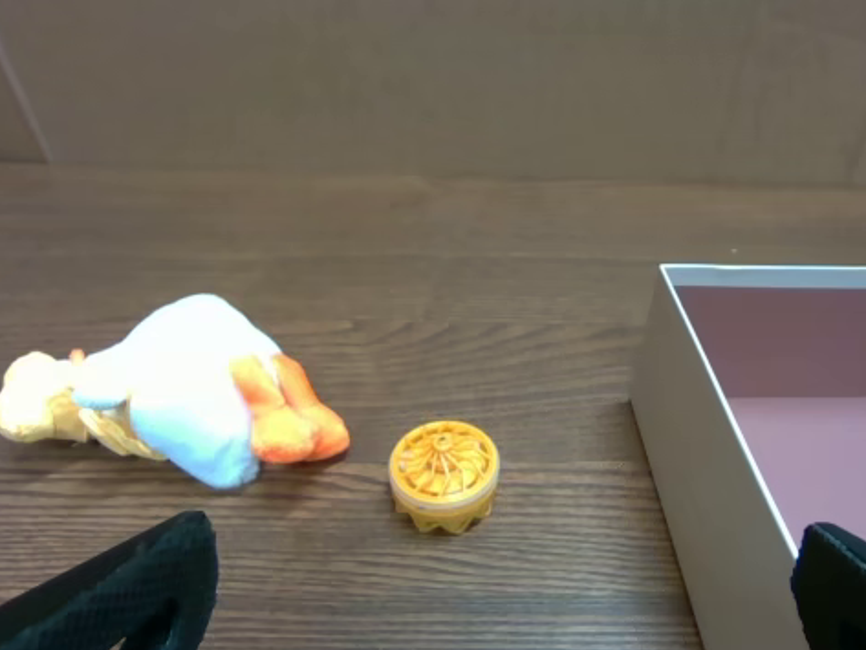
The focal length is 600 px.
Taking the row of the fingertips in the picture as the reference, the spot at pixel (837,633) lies below it.
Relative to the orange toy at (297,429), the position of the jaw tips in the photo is lower.
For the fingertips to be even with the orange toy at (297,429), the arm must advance 0.145 meters.
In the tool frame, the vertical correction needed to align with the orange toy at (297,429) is 0.081 meters down.
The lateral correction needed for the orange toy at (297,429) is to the left.
